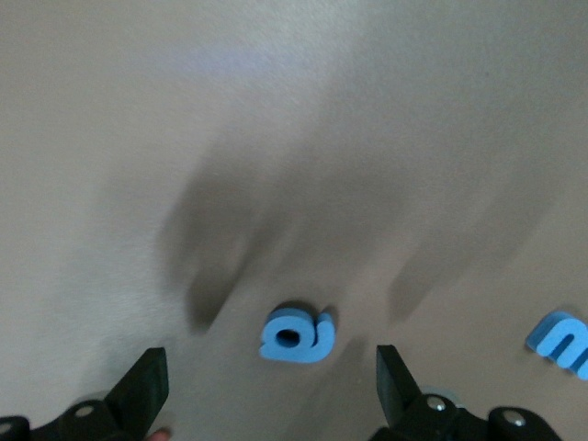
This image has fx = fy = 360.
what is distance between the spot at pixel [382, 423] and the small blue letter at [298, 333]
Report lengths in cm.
7.1 centimetres
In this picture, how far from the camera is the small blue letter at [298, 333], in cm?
16.7 centimetres
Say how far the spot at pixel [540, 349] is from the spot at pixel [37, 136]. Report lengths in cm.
24.3 centimetres
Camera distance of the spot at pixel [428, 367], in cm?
17.8 centimetres
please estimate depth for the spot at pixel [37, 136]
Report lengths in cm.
14.1 centimetres
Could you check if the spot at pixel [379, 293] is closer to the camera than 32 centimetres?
Yes
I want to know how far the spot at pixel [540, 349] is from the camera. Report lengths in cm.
17.0 centimetres
